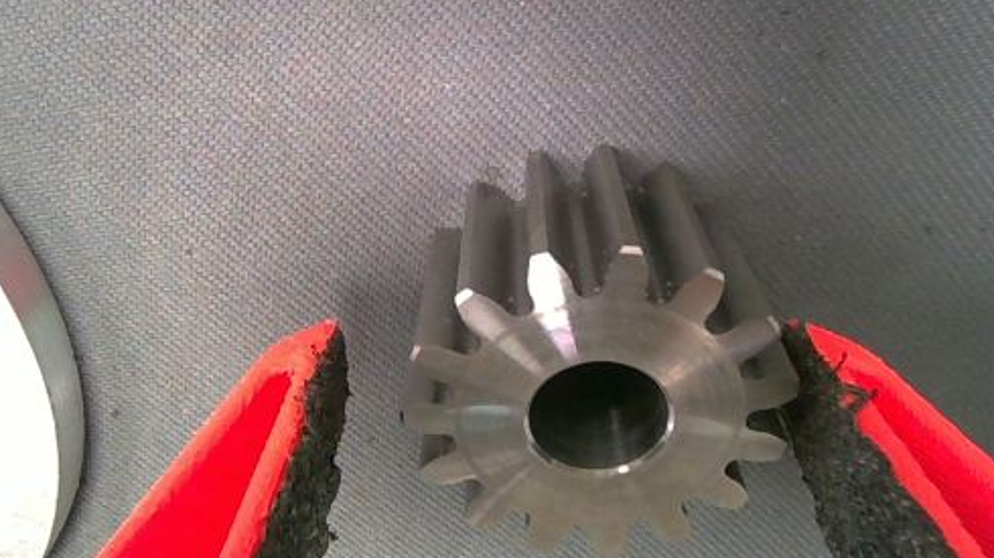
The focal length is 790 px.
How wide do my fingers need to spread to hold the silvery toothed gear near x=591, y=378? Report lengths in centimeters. 4.0
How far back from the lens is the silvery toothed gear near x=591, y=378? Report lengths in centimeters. 8.9
